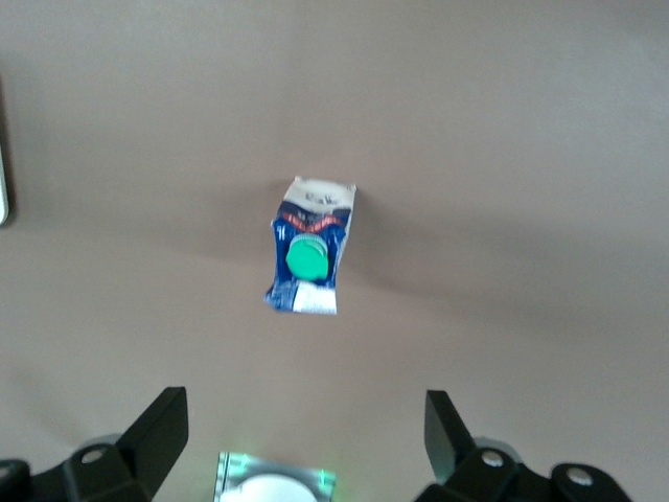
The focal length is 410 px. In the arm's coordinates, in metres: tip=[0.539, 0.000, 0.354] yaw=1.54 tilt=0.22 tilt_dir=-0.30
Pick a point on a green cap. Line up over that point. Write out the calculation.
Green cap: at (307, 261)
Spot straight below the gripper: (333, 258)
Error right in the picture ≈ -0.020 m
Error up in the picture ≈ 0.000 m
Picture right, in the arm's axes = (cos(yaw), sin(yaw)) = (cos(1.54), sin(1.54)) = (0.031, 1.000)
Picture up, in the arm's axes = (-sin(yaw), cos(yaw)) = (-1.000, 0.031)
Move = error right × picture right + error up × picture up = -0.020 × (0.031, 1.000) + 0.000 × (-1.000, 0.031) = (-0.001, -0.020) m
Target = tip + move = (0.539, 0.000) + (-0.001, -0.020) = (0.538, -0.020) m
Length of the move = √((-0.001)² + (-0.020)²) = 0.02002 m
Already lined up (within 0.02 m)? 0.02002 ≥ 0.02, so no
